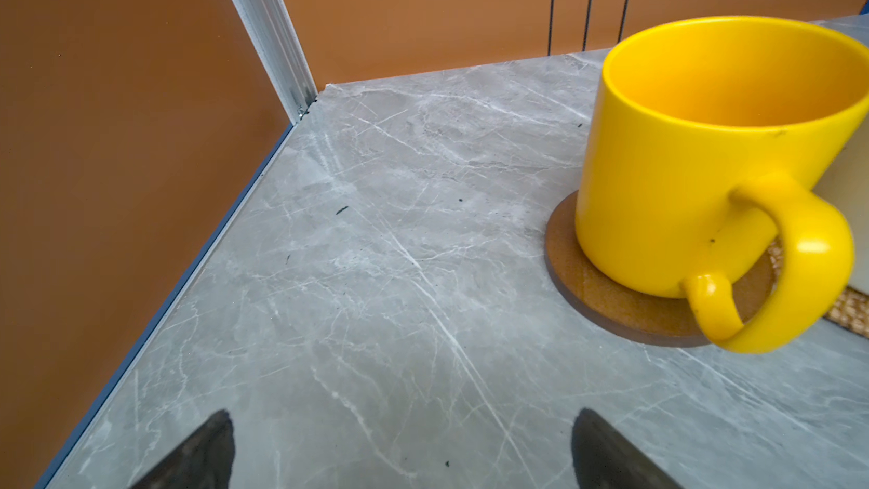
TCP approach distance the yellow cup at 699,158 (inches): 2
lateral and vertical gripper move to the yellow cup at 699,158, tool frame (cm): 10 to the right and 6 up
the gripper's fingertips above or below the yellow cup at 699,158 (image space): below
